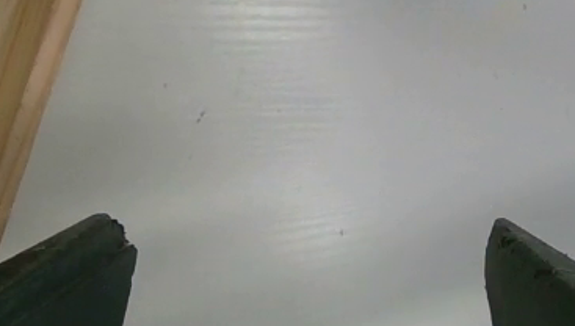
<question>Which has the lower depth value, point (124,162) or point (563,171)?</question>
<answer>Point (124,162)</answer>
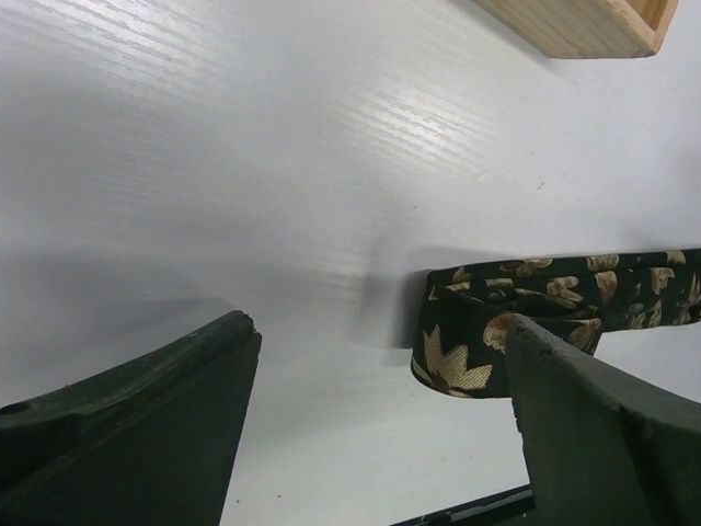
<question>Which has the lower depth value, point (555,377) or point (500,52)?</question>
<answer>Point (555,377)</answer>
